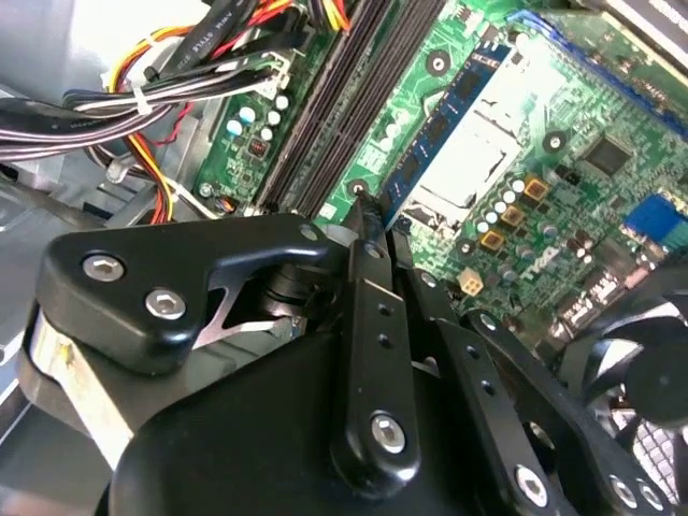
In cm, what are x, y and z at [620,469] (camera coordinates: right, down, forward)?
(5.5, 4.2, 8.3)

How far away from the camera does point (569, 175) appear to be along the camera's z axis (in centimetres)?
22.0

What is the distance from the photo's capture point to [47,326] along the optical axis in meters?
0.070

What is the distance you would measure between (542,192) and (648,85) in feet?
0.237

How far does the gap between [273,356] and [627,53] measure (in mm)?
156

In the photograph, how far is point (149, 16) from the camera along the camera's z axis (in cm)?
21.0

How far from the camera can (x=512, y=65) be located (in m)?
0.200

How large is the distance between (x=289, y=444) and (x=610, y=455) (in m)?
0.068

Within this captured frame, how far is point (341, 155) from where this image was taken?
0.223 m

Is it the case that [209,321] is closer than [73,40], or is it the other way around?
[209,321]

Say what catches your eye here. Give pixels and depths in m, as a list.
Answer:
- processor socket (462, 177): 0.225 m

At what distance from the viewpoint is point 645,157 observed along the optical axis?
8.72 inches

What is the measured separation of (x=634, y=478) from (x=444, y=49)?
18.1 centimetres

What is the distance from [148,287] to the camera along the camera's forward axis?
72mm

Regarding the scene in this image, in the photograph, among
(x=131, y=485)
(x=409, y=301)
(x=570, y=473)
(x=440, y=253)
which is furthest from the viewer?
(x=440, y=253)

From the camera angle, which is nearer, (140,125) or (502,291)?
(140,125)

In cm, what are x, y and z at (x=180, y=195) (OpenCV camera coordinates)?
(-8.6, -3.2, 22.6)

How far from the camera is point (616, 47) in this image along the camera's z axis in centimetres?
14.7
